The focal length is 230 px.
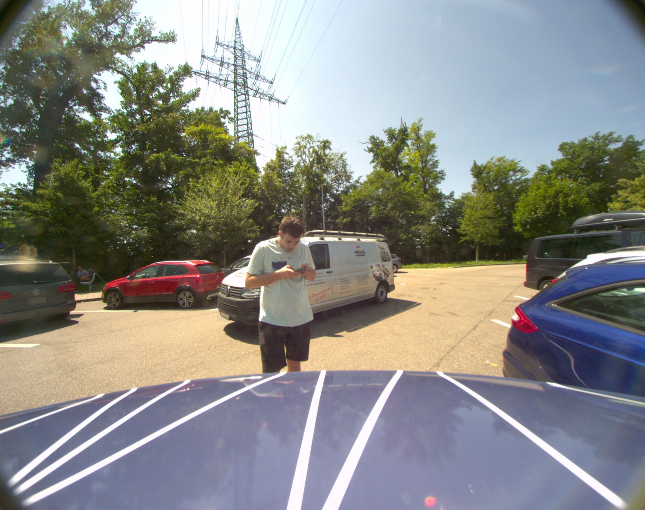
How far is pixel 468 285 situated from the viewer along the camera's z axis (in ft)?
35.4

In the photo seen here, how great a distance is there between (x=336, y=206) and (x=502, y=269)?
1868cm

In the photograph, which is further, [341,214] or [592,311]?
[341,214]

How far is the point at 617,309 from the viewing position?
1.35 metres

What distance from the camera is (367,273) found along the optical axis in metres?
6.22

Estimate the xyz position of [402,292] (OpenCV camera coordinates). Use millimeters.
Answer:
(3244, 1454, 9357)

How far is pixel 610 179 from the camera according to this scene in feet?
150

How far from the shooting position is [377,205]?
90.2ft

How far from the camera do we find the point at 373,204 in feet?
95.1

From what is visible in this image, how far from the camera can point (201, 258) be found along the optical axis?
2132 cm

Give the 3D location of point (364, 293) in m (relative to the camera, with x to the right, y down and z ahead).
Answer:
(1.09, 0.95, 6.07)

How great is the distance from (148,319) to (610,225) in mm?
12272

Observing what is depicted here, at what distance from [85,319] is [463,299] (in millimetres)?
11803

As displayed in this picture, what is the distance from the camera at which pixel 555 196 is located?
24269mm

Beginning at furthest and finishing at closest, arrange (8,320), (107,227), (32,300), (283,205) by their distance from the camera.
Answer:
(283,205) → (107,227) → (32,300) → (8,320)

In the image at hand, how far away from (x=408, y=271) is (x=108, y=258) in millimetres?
25664

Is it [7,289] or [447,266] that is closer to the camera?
[7,289]

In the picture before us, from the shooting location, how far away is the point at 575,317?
1.50 metres

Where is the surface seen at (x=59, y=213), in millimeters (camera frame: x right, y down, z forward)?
(-13306, -2227, 11407)

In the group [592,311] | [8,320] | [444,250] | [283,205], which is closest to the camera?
[592,311]

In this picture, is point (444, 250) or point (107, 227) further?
point (444, 250)

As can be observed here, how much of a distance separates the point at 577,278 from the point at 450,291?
5835mm

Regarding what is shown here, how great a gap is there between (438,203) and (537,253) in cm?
2983
